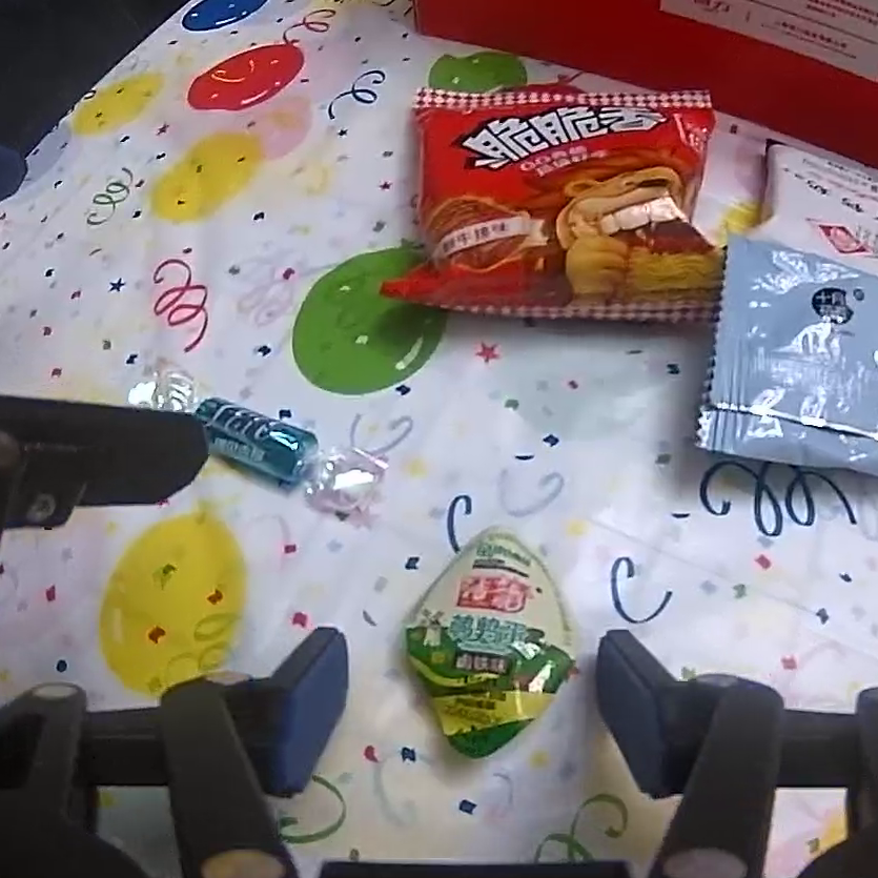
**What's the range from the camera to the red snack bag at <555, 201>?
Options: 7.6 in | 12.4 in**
7.6 in

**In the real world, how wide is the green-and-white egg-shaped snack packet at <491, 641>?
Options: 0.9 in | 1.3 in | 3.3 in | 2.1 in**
1.3 in

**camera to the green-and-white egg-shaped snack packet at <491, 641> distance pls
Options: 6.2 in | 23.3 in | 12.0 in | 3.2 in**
6.2 in

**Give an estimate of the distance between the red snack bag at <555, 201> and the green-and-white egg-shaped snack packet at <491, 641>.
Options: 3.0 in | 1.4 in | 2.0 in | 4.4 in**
4.4 in

